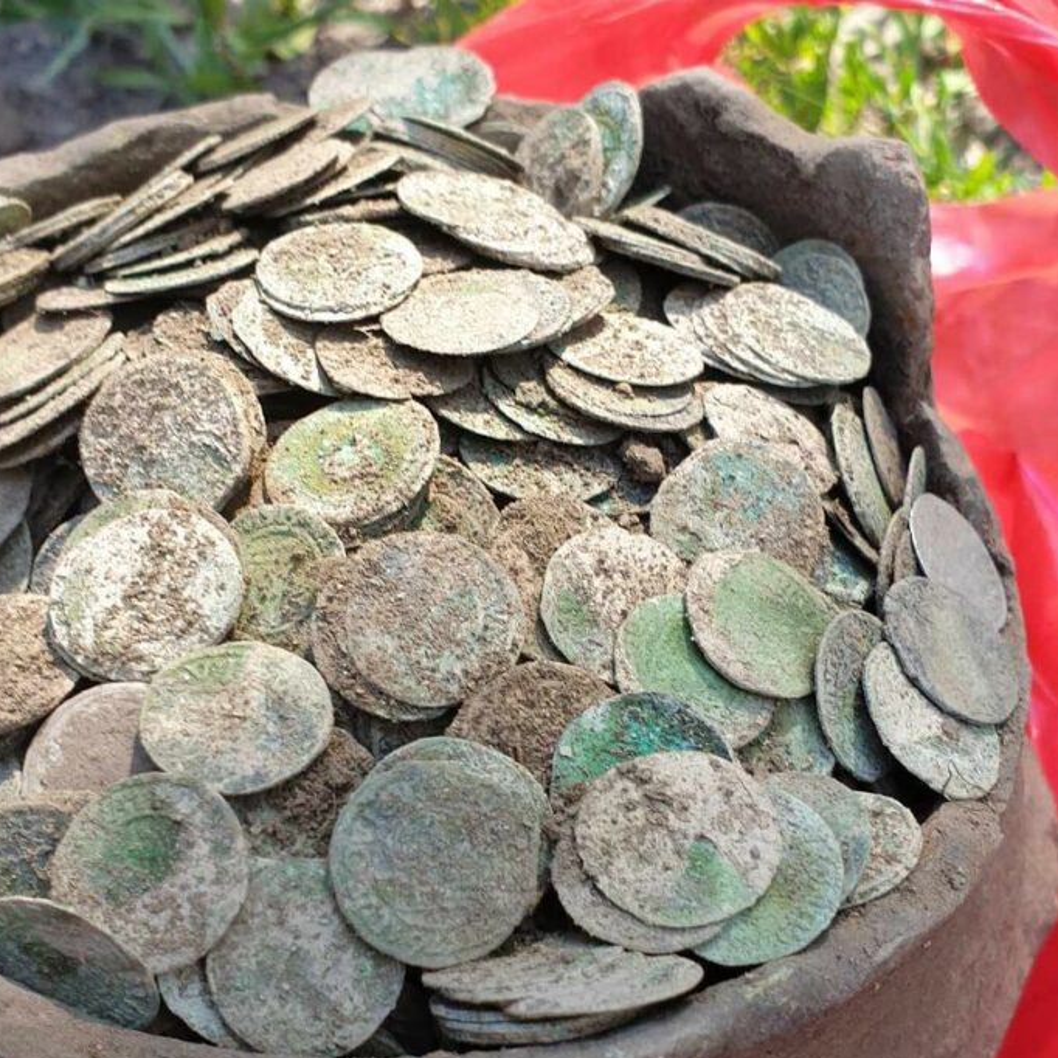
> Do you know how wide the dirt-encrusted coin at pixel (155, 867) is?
1.8 centimeters
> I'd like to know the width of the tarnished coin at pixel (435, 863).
2.0 centimeters
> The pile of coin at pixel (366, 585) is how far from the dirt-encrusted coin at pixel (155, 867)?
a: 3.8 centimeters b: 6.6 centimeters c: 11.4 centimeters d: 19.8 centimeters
a
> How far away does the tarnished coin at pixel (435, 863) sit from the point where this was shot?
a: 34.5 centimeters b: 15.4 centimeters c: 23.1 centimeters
c
